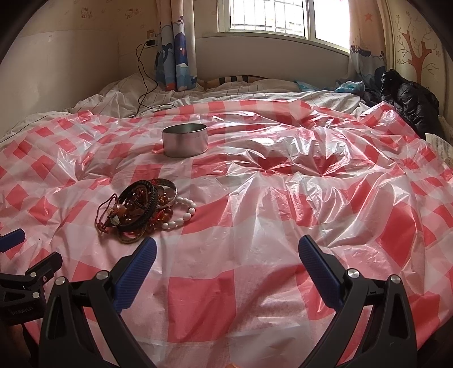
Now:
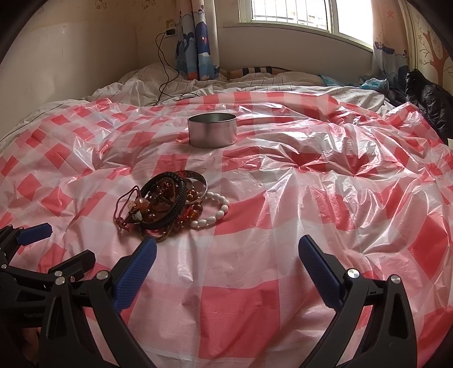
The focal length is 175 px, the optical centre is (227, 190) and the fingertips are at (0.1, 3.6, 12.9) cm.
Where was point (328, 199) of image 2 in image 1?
[290, 198]
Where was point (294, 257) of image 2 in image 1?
[249, 250]
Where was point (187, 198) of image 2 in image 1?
[158, 203]
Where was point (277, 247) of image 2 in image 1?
[235, 241]
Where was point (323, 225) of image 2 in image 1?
[282, 221]
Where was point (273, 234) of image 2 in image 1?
[233, 231]
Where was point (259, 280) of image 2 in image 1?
[219, 271]
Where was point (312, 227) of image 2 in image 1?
[270, 224]
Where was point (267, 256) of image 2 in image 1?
[227, 250]
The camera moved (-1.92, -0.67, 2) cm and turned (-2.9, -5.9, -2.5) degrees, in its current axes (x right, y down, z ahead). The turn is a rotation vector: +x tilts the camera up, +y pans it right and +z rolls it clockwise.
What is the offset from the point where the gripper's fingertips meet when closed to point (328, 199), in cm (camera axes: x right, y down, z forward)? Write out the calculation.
In image 1: (290, 198)
Lens distortion: too large to triangulate
Estimated depth ≈ 17.9 cm
Right of the camera ≈ 11.8 cm
Down from the camera ≈ 1.1 cm
Offset = (right, down, depth) - fingertips = (11.8, 1.1, 17.9) - (0.1, 3.6, 12.9) = (11.7, -2.5, 5.0) cm
Between the fingers? no
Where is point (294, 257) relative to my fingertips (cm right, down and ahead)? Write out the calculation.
In image 1: (249, 250)
Lens distortion: too large to triangulate
Estimated depth ≈ 11.9 cm
Right of the camera ≈ 5.1 cm
Down from the camera ≈ 5.1 cm
Offset = (right, down, depth) - fingertips = (5.1, 5.1, 11.9) - (0.1, 3.6, 12.9) = (5.0, 1.5, -1.0) cm
Between the fingers? maybe
